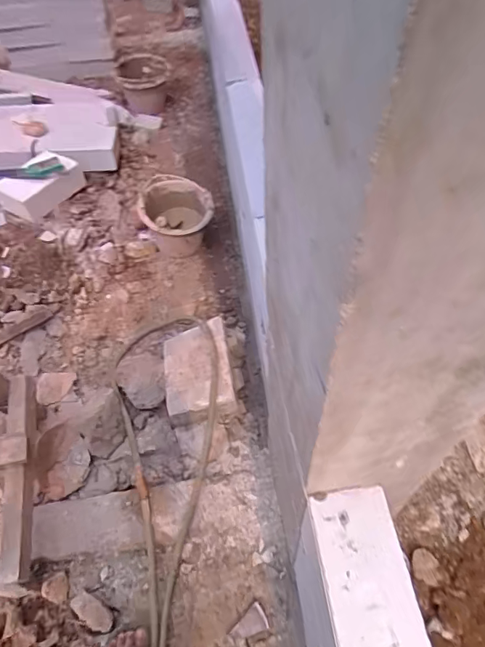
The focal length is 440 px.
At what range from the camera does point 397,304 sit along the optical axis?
0.275 meters

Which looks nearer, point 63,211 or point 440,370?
point 440,370

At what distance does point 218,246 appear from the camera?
5.116 feet

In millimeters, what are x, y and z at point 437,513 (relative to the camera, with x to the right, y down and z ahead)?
(488, 476, 1112)

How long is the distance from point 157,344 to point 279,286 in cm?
88.8

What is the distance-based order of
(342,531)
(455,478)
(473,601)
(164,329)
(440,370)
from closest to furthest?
1. (440,370)
2. (342,531)
3. (473,601)
4. (455,478)
5. (164,329)

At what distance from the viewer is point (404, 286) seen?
0.850ft

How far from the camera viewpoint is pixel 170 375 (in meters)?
1.299

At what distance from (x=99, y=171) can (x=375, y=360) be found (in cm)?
160.5

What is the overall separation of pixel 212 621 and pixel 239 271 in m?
1.051

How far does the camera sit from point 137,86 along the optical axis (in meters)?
1.829

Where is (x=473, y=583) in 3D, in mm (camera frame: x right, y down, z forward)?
(531, 598, 1023)

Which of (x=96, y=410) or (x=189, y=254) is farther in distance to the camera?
(x=189, y=254)

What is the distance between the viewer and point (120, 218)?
1660 mm

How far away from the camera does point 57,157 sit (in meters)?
1.599

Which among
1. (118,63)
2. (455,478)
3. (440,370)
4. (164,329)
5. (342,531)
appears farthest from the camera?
(118,63)

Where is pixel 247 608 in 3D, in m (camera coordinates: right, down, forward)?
(0.011, 0.653, 1.019)

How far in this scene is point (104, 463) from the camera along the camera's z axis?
1235 mm

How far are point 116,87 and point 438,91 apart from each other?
78.50 inches

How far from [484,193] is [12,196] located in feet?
5.542

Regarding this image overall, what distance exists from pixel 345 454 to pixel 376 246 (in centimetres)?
30.7

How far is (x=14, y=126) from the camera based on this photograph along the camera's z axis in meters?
1.642

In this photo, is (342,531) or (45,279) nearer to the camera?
(342,531)
